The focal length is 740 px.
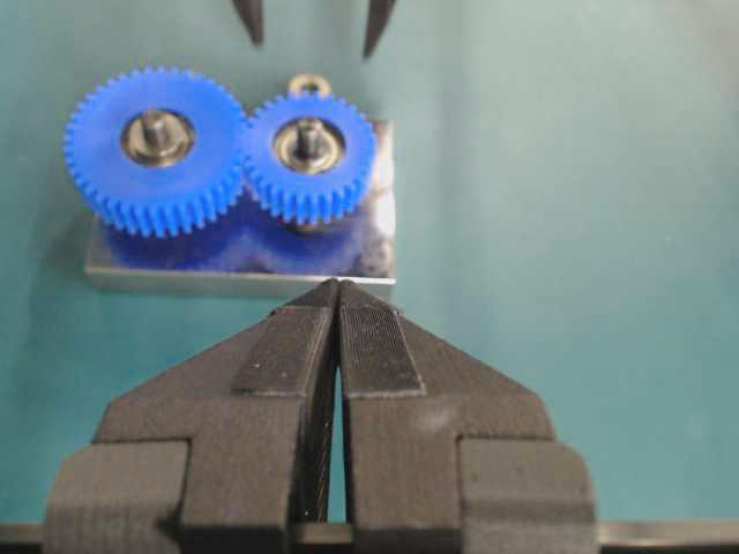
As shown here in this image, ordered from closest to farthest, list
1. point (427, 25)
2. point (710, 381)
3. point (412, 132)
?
point (710, 381) < point (412, 132) < point (427, 25)

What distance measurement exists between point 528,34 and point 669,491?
292mm

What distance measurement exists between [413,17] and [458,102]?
7.3 centimetres

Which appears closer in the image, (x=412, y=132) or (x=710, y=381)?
(x=710, y=381)

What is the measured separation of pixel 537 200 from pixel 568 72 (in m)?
0.103

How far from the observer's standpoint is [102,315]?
36.6 cm

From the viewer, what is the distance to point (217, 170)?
33.1 centimetres

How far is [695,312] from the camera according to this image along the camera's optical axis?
1.275 ft

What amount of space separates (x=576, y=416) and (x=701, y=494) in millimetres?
66

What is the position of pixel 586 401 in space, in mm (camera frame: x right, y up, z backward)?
(113, -63, -361)

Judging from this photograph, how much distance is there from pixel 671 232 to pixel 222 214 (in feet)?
0.814

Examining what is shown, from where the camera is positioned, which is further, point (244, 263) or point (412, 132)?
point (412, 132)

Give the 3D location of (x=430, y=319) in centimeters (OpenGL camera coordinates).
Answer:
(3.8, -2.4, -37.6)

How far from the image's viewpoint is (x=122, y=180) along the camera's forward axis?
0.325m

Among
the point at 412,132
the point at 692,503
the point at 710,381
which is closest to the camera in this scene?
the point at 692,503

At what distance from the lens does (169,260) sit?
1.182 ft

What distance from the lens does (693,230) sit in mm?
413

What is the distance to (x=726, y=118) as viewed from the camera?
45.4 cm

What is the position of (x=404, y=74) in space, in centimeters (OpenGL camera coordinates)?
(3.0, 12.2, -45.3)

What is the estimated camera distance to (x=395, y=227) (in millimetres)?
400

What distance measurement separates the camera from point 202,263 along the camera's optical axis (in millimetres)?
361

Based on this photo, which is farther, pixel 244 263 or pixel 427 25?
pixel 427 25

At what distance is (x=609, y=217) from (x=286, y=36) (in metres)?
0.225
